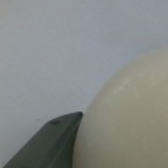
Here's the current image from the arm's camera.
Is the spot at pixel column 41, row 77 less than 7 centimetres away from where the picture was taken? no
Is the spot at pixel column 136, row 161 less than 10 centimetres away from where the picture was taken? yes
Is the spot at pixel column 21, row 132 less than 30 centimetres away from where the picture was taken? yes
